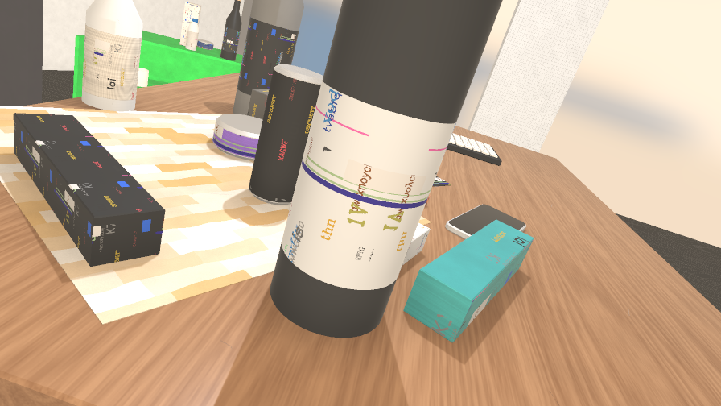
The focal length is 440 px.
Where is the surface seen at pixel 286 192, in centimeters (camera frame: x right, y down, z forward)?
(-7.5, -1.1, 44.8)

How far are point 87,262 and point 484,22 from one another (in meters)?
0.286

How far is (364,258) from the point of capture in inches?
10.78

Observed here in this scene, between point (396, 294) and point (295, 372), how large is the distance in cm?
13.0

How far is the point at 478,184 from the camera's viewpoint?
0.757 metres

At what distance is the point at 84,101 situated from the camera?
563 millimetres

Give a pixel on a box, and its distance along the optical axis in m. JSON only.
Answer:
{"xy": [88, 189], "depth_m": 0.302}

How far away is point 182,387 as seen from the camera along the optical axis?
22.8 centimetres

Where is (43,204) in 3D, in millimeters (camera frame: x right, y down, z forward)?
(-243, 1, 337)

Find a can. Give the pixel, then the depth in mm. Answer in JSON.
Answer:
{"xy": [284, 133], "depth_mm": 420}

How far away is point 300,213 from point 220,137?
305mm

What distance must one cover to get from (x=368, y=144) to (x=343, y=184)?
28mm

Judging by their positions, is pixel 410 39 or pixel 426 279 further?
pixel 426 279

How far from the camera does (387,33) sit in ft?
0.739

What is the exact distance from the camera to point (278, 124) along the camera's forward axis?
1.372 ft

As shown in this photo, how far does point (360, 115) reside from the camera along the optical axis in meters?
0.242

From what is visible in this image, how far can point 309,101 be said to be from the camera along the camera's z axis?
41.3cm

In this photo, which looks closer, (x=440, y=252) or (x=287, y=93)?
(x=287, y=93)

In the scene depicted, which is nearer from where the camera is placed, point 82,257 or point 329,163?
point 329,163
